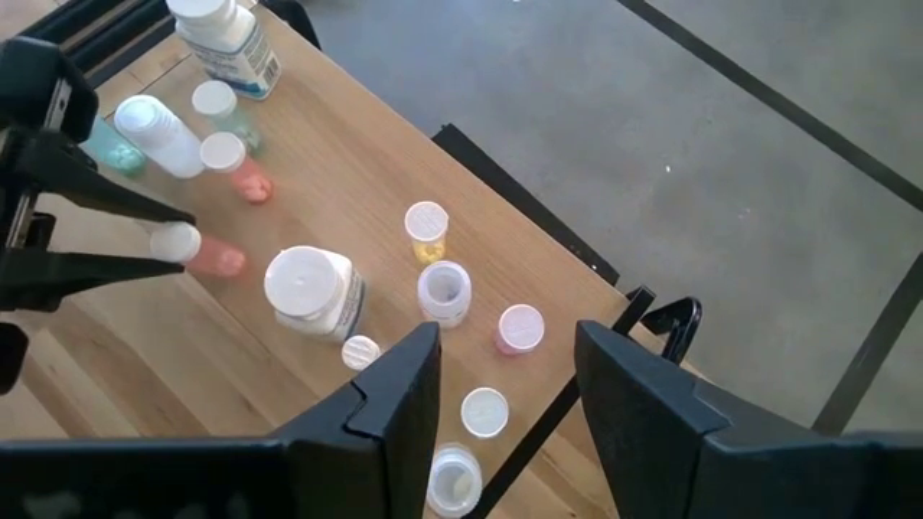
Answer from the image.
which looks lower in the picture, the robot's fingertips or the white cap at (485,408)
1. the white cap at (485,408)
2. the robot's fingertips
1
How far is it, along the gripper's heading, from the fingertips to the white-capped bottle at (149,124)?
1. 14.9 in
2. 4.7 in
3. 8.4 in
3
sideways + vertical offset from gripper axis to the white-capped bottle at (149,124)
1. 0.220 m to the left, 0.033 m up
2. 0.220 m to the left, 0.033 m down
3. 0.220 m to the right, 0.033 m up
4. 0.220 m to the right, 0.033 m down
1
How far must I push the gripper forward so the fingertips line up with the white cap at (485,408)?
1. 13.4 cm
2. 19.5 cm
1
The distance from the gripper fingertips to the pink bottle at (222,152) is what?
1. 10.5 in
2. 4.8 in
1
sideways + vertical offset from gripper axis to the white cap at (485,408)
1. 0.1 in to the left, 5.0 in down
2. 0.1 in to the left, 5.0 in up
1
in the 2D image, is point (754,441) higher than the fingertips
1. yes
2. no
2
